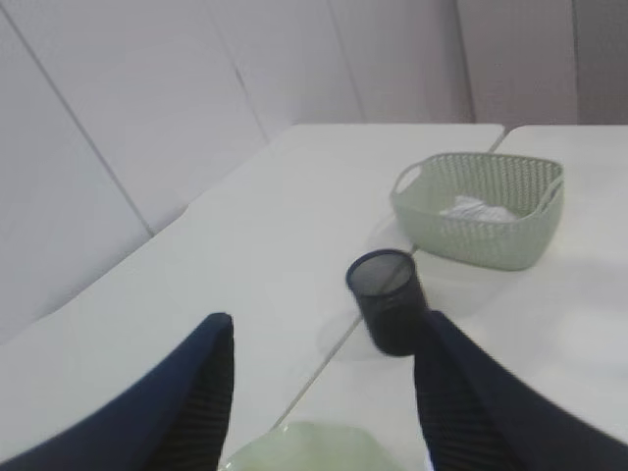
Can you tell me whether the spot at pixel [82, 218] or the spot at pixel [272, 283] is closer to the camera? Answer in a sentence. Pretty sure it's the spot at pixel [272, 283].
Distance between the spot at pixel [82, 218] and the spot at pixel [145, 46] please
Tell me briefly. Straight line: 14.7 inches.
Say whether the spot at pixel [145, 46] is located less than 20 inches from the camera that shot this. No
